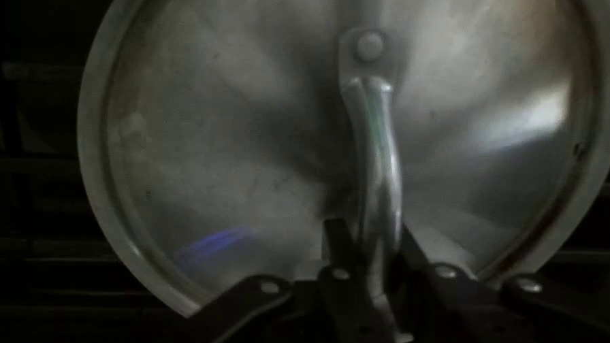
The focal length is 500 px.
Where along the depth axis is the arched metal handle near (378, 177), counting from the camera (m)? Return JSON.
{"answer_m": 0.144}
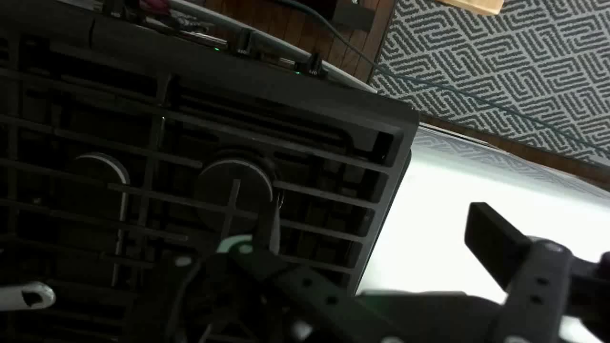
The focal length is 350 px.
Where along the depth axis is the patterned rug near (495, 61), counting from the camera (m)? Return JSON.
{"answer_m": 1.338}
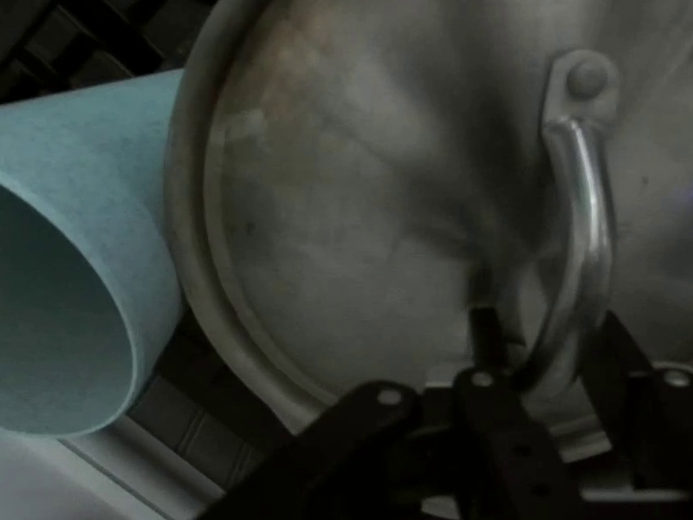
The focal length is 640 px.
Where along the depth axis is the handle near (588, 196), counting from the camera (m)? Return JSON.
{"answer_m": 0.137}
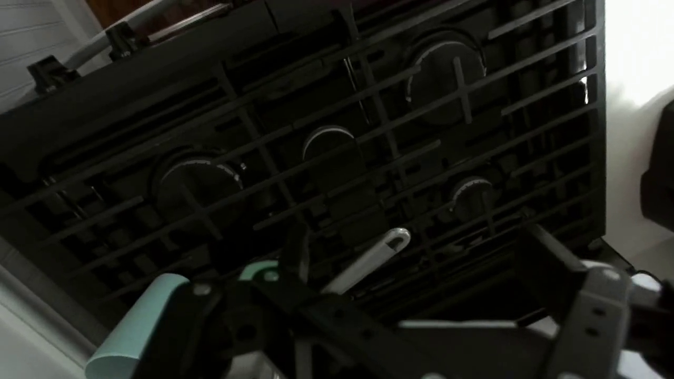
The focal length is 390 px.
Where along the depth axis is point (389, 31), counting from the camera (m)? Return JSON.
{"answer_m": 0.432}
